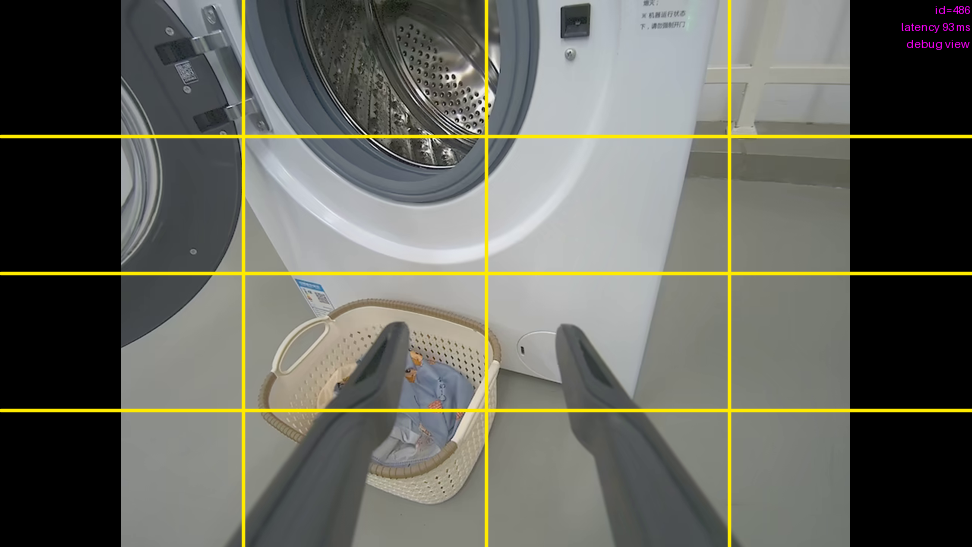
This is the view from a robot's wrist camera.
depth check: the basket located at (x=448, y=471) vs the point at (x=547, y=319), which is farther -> The point at (x=547, y=319)
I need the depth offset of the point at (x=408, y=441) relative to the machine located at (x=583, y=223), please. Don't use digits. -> Nine centimetres
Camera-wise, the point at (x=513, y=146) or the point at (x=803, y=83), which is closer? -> The point at (x=513, y=146)
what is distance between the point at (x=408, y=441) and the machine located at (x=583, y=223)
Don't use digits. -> Thirty-one centimetres
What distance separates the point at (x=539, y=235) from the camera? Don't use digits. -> Thirty-eight centimetres
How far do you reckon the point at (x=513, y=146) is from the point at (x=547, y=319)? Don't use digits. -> Twenty-one centimetres
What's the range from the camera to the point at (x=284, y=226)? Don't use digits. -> Fifty-five centimetres
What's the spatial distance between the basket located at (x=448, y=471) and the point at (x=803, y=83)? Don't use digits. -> One hundred seven centimetres
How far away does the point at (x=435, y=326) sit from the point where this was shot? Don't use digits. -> Fifty-three centimetres
